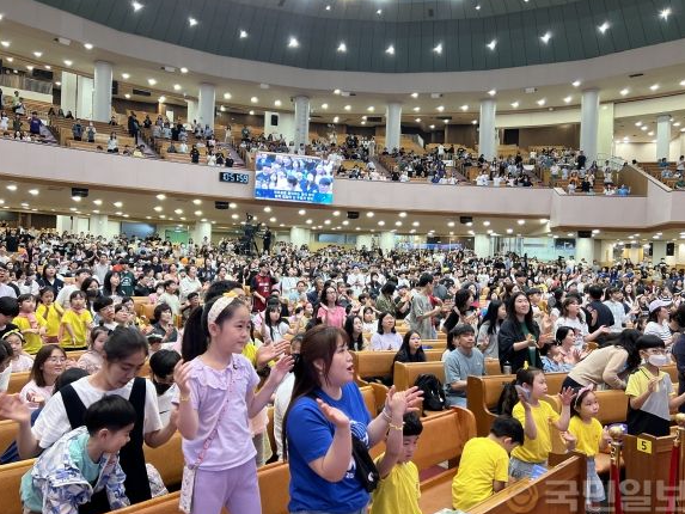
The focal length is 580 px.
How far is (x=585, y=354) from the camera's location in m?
7.28

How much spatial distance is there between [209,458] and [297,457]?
1.87 feet

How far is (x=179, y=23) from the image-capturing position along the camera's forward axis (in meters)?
27.6

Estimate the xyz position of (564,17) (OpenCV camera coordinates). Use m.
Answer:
(10.67, -11.50, 27.78)

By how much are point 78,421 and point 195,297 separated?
5.08m

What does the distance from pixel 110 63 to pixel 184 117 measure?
1193 centimetres

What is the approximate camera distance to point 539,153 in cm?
3212

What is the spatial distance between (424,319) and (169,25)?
24419 millimetres

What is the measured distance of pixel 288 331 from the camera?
805 cm

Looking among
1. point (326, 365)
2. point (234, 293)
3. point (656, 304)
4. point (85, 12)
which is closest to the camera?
point (326, 365)

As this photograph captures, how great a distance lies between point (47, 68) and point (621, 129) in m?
31.8

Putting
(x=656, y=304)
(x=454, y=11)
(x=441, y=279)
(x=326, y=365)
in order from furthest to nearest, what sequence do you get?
(x=454, y=11) > (x=441, y=279) > (x=656, y=304) > (x=326, y=365)

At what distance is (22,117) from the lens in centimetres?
2179

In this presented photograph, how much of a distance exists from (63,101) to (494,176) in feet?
76.4

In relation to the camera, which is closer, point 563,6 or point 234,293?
point 234,293

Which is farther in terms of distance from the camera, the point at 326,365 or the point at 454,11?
the point at 454,11

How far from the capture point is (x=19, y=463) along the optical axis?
3124 mm

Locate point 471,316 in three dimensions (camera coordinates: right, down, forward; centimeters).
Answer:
(167, 77, 748)

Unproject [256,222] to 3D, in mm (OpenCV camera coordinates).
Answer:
(-4592, -1815, 30681)

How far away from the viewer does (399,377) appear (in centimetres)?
643

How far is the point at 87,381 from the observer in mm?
2623

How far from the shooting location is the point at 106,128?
24574 millimetres

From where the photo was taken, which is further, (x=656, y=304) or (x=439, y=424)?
(x=656, y=304)
